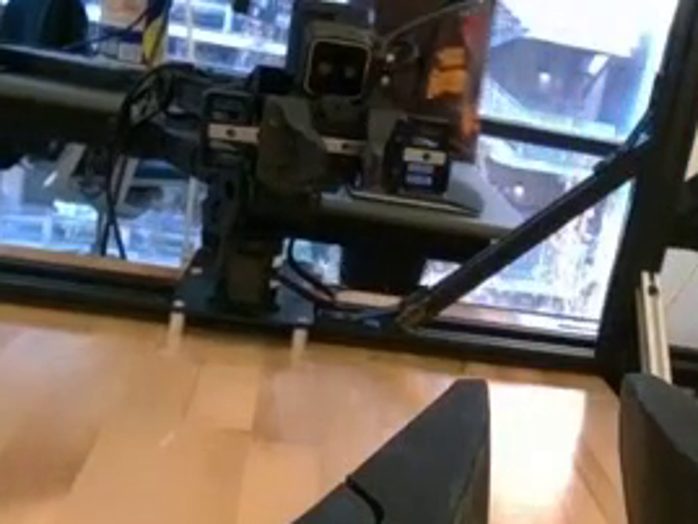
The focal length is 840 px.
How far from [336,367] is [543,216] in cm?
23.7

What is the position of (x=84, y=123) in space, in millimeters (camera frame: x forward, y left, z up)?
(1075, 319, 170)

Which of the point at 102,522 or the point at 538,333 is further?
the point at 538,333

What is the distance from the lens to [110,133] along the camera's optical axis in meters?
1.07

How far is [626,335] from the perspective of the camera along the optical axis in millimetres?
795

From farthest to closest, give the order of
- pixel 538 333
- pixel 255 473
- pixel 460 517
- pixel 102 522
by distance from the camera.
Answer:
pixel 538 333 → pixel 255 473 → pixel 102 522 → pixel 460 517

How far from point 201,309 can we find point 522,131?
295.2cm

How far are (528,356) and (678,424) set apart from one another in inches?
29.44

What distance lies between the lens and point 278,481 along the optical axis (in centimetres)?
53.8

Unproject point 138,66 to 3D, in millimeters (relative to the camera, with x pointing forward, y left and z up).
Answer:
(1220, 289, 274)

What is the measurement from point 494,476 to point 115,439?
25.5cm

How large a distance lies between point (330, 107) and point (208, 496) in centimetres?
27.9

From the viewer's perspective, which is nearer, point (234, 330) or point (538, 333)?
point (234, 330)

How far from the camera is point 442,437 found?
83 mm

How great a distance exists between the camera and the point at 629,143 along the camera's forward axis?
2.534 ft

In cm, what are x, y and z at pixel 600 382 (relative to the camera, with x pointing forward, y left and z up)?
(80.6, -25.0, -12.0)

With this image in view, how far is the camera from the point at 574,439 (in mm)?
667

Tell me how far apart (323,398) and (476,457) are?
60.0 centimetres

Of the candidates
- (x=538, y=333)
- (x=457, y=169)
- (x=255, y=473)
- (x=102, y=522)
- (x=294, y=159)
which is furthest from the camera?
(x=538, y=333)

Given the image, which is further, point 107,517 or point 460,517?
point 107,517

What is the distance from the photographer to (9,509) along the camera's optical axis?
0.47m

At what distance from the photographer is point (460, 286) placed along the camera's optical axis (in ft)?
2.58

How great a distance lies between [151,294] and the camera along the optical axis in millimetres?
794
